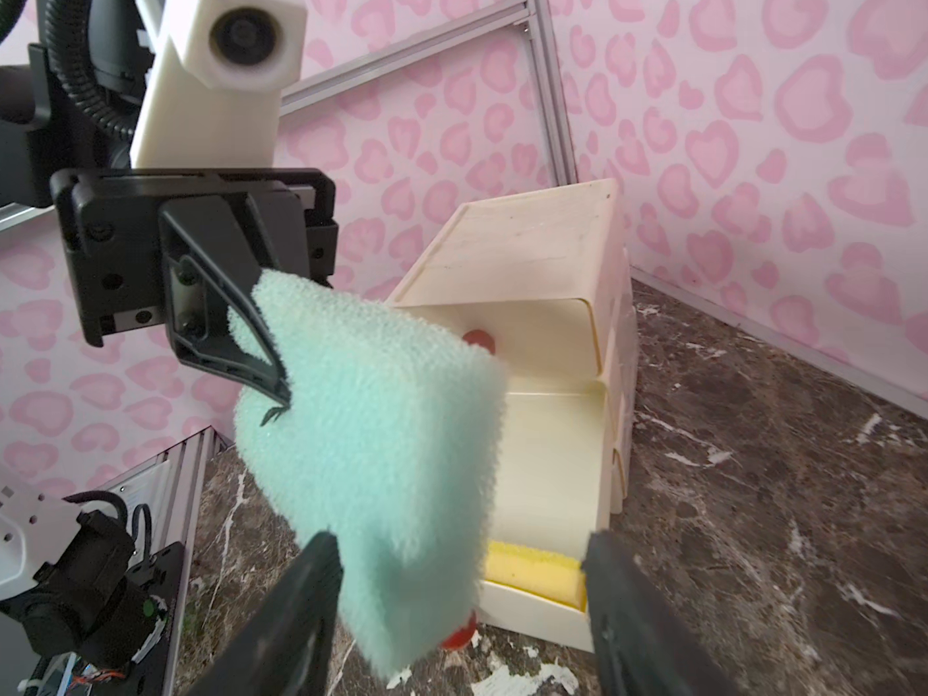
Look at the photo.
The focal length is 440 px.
How big is the sideways gap from the hand to the sponge near (372, 463), and which way? Round it. -> Approximately 0.02 m left.
Up or down from the gripper's aim in the wrist cam: how far to the sponge near (372, 463)? Round it. -> Looks like 0.01 m up.
